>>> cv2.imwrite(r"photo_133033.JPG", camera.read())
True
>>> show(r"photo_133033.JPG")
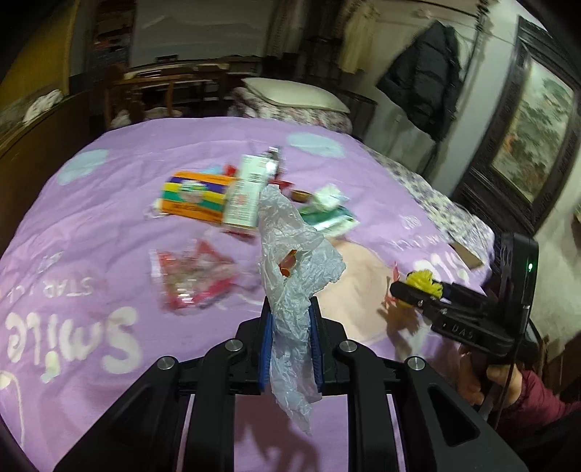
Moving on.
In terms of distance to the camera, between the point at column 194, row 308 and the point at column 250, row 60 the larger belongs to the point at column 250, row 60.
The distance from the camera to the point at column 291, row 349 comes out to 9.6 centimetres.
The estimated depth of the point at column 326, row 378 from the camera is 6.4 centimetres.
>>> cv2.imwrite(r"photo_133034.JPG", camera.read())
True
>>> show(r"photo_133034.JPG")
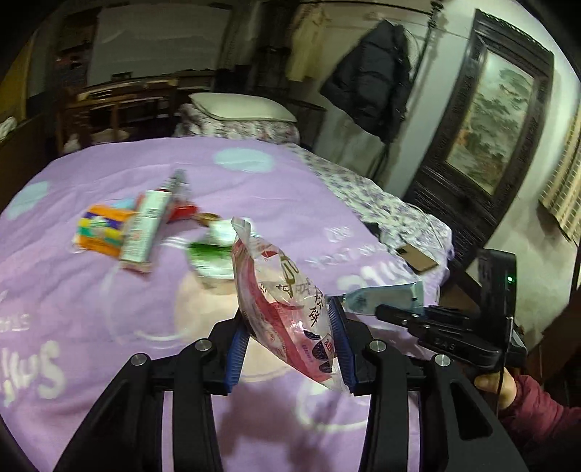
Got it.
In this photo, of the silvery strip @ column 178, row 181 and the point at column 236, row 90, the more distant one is the point at column 236, row 90.
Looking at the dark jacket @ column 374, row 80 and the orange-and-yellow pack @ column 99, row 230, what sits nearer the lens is the orange-and-yellow pack.
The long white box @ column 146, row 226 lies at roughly 22.7 centimetres from the camera.
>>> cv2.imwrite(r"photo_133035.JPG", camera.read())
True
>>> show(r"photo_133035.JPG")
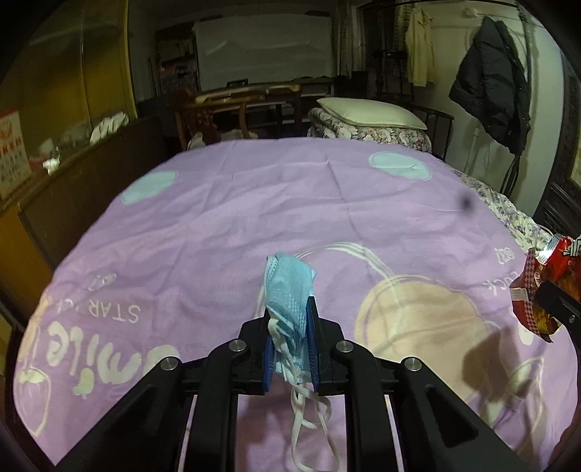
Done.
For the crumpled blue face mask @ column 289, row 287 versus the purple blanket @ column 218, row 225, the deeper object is the purple blanket.
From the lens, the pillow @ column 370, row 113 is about 110.7 centimetres away.
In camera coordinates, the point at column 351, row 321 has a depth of 18.9 centimetres.
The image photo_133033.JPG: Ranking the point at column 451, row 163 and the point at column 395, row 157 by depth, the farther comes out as the point at column 395, row 157.
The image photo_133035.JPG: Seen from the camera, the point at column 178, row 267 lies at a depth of 24.9 centimetres.
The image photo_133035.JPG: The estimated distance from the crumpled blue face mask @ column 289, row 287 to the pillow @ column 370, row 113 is 137.2 centimetres.
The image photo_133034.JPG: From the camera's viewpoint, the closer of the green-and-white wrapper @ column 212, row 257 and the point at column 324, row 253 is the green-and-white wrapper @ column 212, row 257.
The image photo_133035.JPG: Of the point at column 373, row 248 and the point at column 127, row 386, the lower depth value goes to the point at column 127, row 386.
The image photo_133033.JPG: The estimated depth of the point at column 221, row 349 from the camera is 7.2 centimetres.
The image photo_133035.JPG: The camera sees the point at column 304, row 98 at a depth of 275.8 centimetres.
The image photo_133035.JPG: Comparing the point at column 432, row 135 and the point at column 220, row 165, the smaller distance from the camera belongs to the point at column 220, row 165.
